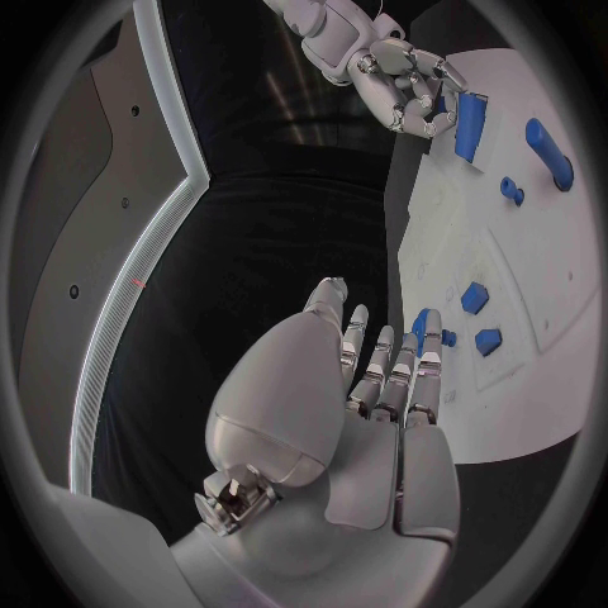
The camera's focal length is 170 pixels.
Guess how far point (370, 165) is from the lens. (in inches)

42.8in

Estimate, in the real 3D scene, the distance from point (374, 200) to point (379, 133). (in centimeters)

40.3cm

